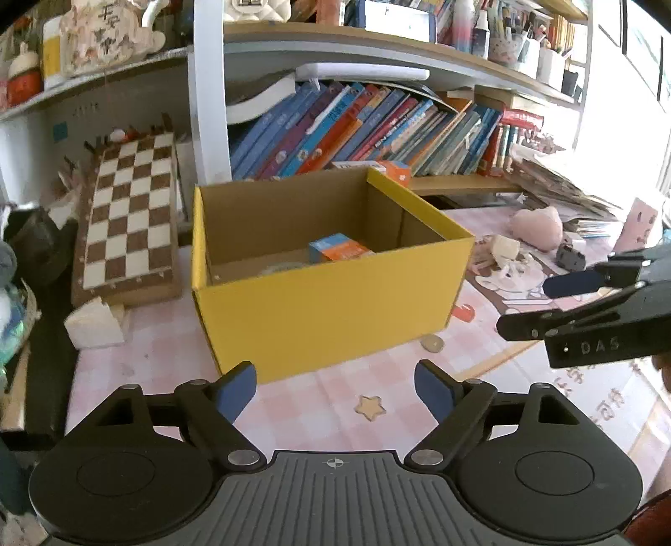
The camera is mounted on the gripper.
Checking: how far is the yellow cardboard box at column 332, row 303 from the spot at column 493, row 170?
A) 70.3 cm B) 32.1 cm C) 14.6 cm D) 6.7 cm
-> A
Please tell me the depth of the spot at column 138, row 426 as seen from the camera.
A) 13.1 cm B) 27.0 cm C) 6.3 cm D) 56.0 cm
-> C
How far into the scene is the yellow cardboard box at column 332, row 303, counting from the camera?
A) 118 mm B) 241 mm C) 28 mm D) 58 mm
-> B
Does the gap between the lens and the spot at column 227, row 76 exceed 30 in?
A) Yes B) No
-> B
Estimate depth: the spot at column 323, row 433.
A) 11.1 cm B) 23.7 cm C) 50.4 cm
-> B
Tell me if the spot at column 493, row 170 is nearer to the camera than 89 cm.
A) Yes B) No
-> A
